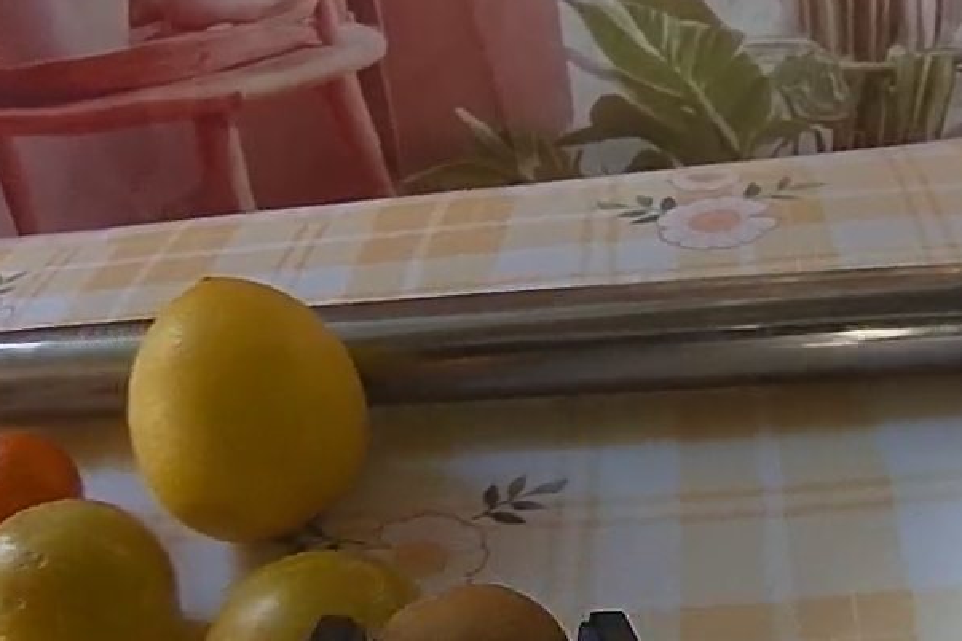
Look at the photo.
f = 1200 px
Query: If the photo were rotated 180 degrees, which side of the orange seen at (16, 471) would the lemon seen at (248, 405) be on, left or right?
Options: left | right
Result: left
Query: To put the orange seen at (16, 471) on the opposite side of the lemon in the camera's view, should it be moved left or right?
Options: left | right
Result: right
